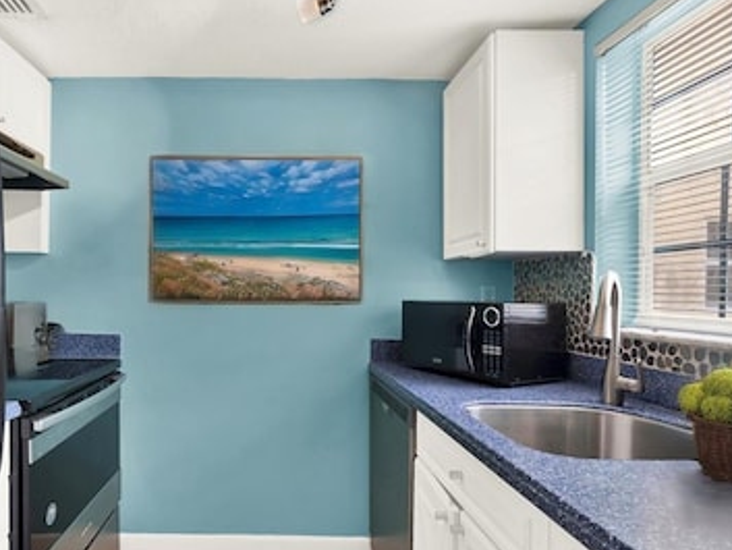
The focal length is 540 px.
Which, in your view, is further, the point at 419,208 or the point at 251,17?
the point at 419,208

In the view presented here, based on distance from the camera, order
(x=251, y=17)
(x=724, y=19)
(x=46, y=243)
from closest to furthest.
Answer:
1. (x=724, y=19)
2. (x=251, y=17)
3. (x=46, y=243)

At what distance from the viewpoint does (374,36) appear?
2.21 metres

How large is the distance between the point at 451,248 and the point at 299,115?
0.96 metres

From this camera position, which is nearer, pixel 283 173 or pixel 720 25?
pixel 720 25

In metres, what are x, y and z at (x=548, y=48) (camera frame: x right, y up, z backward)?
(0.67, 0.86, -2.19)

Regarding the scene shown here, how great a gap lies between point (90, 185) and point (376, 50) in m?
1.47

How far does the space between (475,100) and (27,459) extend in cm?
207

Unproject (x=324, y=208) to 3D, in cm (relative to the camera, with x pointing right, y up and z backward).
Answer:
(-22, 32, -259)

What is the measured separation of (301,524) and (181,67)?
2232 millimetres

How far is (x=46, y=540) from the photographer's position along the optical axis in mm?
1551

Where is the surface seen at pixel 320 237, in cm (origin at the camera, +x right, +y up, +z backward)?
(-24, 18, -259)

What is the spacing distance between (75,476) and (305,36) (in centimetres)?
190

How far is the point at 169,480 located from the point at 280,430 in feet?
1.92

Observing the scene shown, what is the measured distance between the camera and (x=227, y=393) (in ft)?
8.31

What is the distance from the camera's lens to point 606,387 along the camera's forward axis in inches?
70.6

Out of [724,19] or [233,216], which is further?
[233,216]

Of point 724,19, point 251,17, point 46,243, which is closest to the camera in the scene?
point 724,19

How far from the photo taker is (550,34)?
2.19 meters

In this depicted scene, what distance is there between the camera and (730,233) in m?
1.70

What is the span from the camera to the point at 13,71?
2016mm

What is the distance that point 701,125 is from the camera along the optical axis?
5.78 ft

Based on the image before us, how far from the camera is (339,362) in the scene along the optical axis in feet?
8.60
